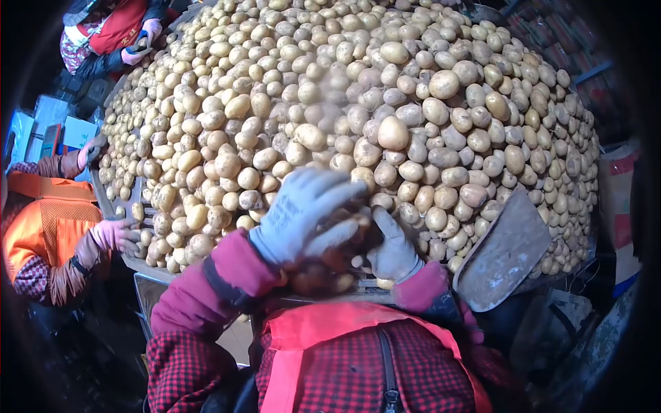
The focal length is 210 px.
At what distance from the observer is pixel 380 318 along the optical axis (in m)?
0.187

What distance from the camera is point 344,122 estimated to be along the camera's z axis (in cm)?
36.4

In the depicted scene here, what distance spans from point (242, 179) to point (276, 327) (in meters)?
0.251

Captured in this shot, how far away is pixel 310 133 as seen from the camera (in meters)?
0.361

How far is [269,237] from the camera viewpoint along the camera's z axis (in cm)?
25.7

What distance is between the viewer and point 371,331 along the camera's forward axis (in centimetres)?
20.4

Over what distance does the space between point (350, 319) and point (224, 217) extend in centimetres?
28.3

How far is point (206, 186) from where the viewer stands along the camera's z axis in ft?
1.230

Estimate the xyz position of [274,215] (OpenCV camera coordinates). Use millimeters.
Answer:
(-65, 7, 263)

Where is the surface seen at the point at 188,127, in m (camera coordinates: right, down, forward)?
(-0.283, -0.170, 0.348)

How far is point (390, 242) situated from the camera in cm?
30.9

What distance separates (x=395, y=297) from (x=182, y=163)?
0.467 m

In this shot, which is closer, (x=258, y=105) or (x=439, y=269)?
(x=439, y=269)

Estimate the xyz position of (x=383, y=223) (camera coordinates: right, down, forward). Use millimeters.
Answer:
(87, 21, 307)

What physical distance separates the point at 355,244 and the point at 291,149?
208mm

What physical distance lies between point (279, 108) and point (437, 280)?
0.427m

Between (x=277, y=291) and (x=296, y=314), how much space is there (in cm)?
17.3

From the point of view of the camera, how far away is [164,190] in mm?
341

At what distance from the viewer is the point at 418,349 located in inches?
6.50

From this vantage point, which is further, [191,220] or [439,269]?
[191,220]
